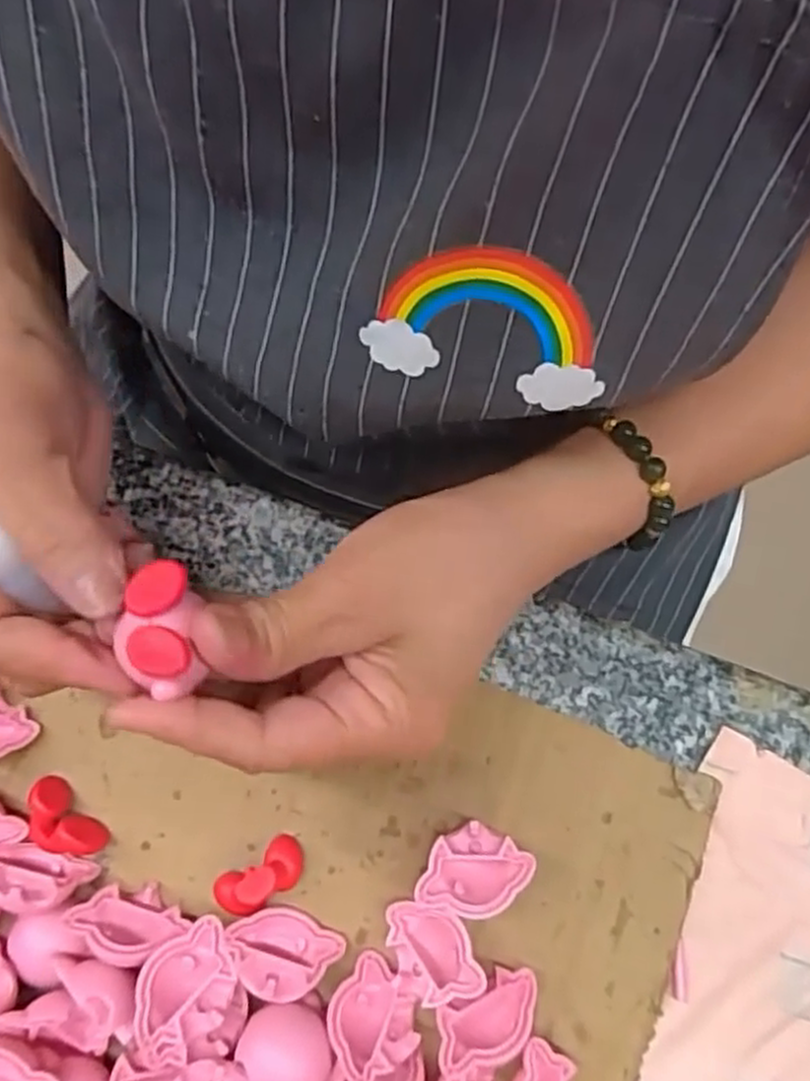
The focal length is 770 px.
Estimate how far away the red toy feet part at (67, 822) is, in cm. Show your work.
Opposite edges: (28, 831), (109, 831)
True size ≈ 2.8 cm
Size in pixels = 109 - 28 = 81 px
Distance from the camera = focal length · true size / size in pixels = 770 · 2.8 / 81 = 26.6 cm
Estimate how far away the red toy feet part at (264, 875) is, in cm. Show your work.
Opposite edges: (218, 907), (303, 848)
True size ≈ 3.4 cm
Size in pixels = √((303 - 218)² + (907 - 848)²) = 103 px
Distance from the camera = focal length · true size / size in pixels = 770 · 3.4 / 103 = 25.4 cm
